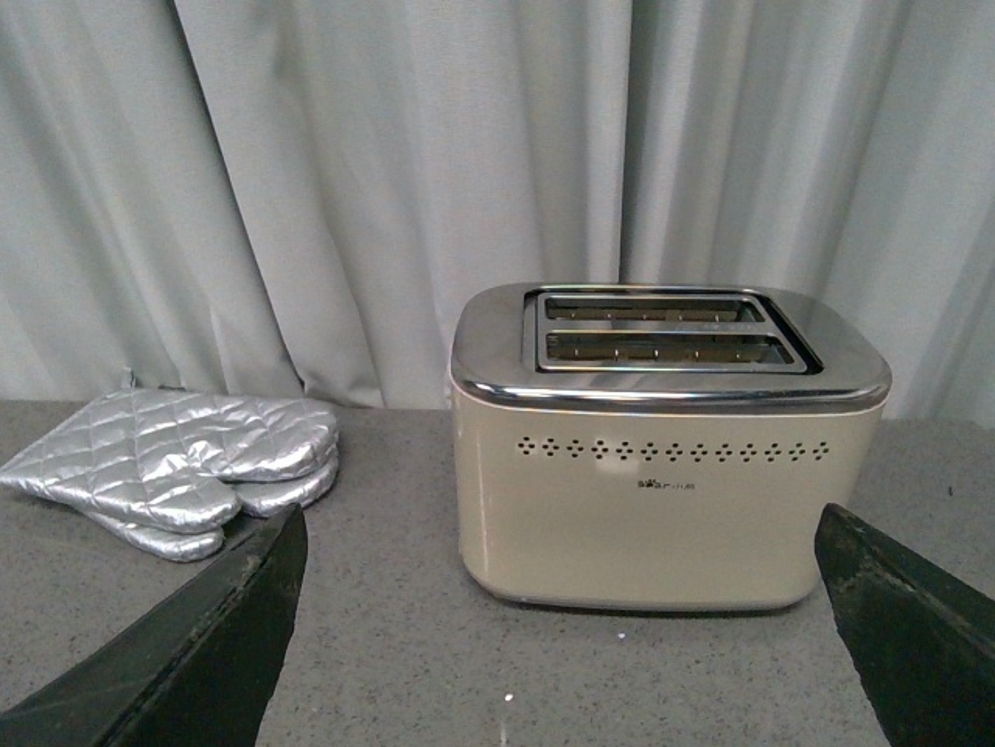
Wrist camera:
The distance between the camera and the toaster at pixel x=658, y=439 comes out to 32.7 cm.
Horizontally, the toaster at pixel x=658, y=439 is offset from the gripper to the right.
